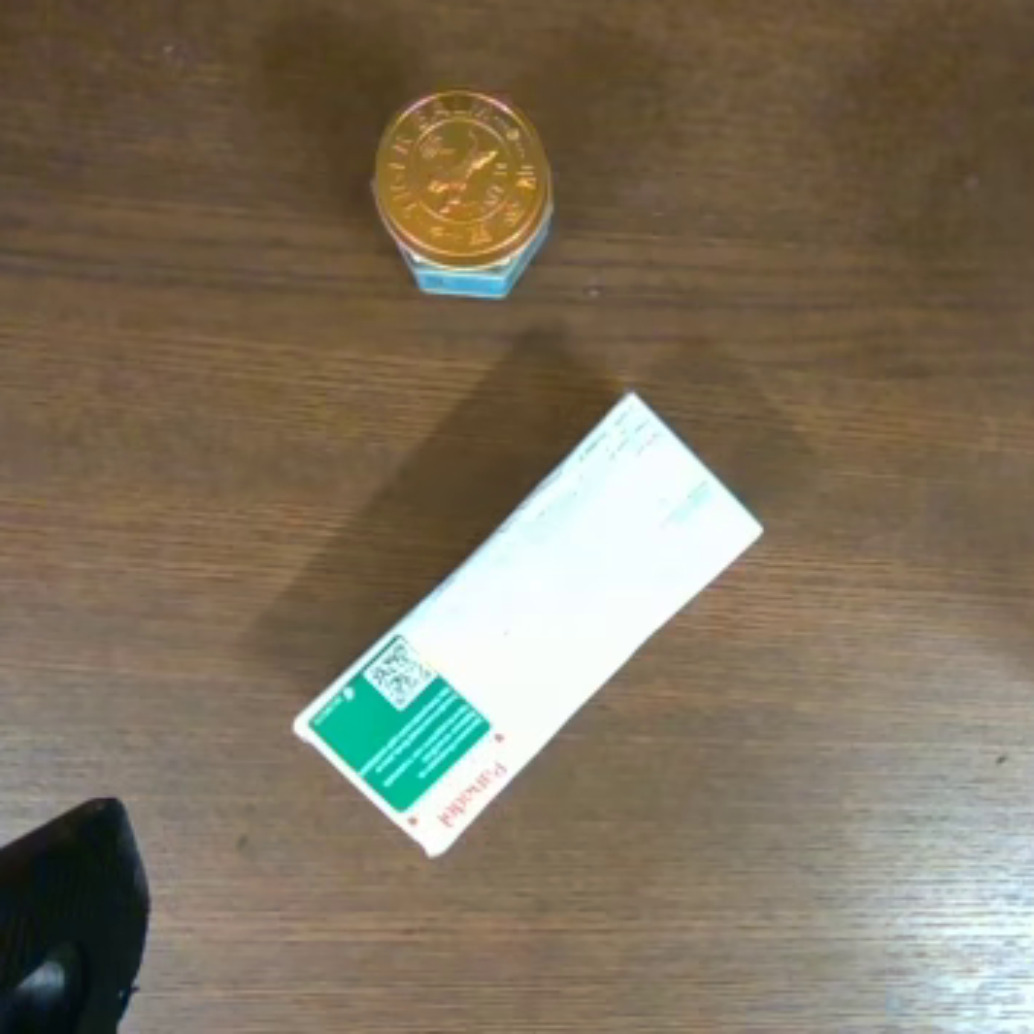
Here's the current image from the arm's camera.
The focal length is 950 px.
> Planning a pinch grasp on the gold lid @ (461, 179): how wide is it? In centimeters, please. No need to be exact. Tell me briefly.
I'd put it at 4 centimetres.
> From where this photo was taken, how far away is the gold lid @ (461, 179)? In centimeters, please. No need to be exact. Tell me briefly.
21 centimetres.
